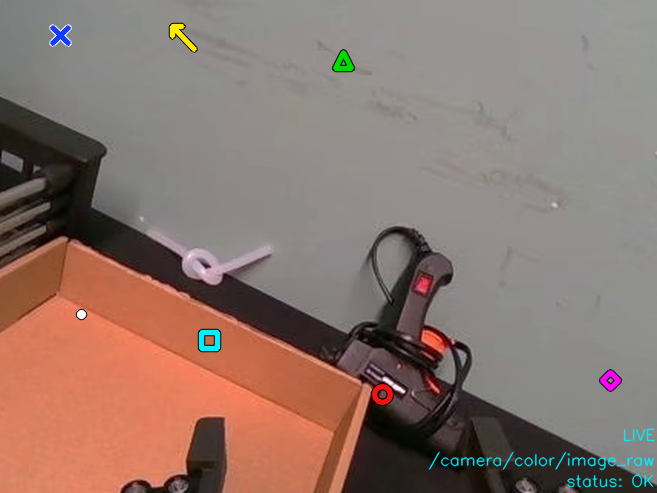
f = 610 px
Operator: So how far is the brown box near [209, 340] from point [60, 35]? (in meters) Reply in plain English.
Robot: About 0.255 m.
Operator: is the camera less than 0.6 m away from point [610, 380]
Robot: Yep
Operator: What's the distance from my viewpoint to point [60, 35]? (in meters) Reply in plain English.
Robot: About 0.434 m.
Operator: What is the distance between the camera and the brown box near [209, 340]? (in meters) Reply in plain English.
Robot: It's about 0.351 m away.
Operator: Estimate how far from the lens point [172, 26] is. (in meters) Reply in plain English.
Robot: 0.404 m from the camera.
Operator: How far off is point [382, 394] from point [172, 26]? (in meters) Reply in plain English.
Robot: My estimate is 0.276 m.
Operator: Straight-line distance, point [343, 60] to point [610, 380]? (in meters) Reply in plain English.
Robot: 0.269 m
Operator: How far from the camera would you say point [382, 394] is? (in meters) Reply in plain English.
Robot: About 0.352 m.
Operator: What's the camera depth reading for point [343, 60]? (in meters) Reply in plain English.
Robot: Its depth is about 0.375 m.
